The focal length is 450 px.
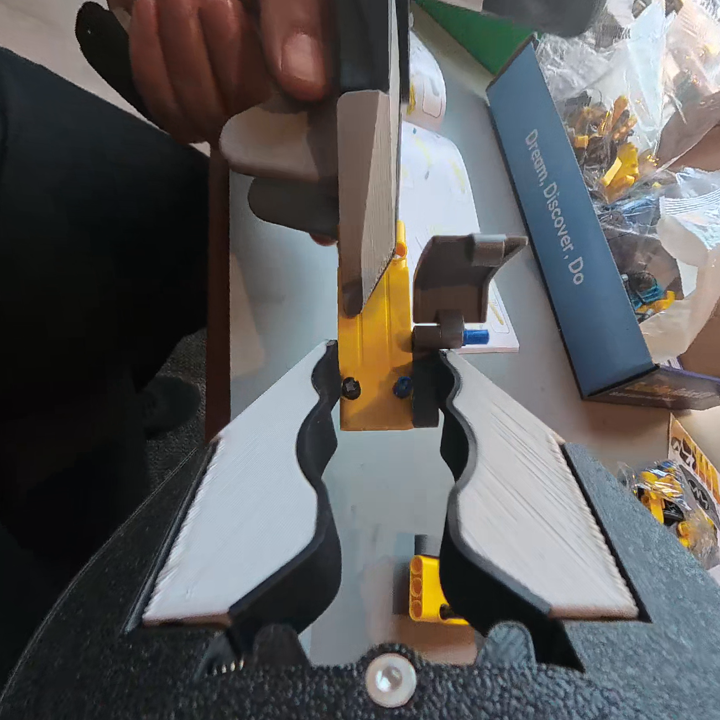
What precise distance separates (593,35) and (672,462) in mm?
358

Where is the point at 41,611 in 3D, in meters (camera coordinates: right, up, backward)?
(-0.143, -0.116, -0.206)

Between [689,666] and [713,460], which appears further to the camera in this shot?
[713,460]

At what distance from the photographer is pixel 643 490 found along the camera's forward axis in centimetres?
28.7

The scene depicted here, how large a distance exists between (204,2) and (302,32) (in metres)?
0.043

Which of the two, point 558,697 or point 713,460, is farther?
point 713,460

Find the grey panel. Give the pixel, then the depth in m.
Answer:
(458, 273), 0.131 m

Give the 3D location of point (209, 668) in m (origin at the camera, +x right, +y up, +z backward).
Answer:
(-0.019, -0.040, -0.055)

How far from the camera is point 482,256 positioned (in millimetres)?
116

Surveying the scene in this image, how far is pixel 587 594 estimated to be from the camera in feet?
0.197

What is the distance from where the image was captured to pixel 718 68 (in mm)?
337

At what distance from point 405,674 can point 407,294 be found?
11.6 cm

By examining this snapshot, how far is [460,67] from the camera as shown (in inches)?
17.58

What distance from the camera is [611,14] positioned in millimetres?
374

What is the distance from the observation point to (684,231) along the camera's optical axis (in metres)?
0.266

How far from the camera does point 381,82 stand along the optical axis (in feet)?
0.451

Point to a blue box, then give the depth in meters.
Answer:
(558, 233), 0.353 meters

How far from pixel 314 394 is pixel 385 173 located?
7.5 cm
